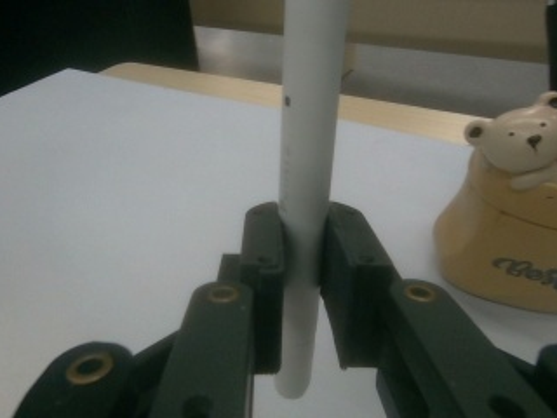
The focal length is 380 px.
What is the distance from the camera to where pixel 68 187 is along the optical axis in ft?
1.021

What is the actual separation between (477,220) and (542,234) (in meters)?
0.026

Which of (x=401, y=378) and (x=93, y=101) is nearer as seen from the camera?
(x=401, y=378)

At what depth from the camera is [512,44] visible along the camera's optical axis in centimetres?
127.3

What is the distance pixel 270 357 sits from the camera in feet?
0.255

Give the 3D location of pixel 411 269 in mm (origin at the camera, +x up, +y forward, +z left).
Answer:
(-35, 223, -78)

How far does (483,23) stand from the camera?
127.3 centimetres

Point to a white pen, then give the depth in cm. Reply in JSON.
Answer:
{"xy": [308, 175], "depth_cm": 8.6}

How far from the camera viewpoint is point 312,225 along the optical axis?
0.092m

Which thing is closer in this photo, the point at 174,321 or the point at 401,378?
the point at 401,378

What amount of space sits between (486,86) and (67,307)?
213.0 centimetres

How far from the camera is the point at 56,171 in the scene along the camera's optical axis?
331mm

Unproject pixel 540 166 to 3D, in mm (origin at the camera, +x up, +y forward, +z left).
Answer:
(16, 148, -101)

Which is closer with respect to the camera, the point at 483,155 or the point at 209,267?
the point at 483,155

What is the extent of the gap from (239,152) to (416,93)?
69.34 inches

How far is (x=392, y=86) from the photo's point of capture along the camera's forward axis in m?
1.934

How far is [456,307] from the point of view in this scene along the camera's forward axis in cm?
6.7

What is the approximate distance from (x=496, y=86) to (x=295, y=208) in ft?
7.120
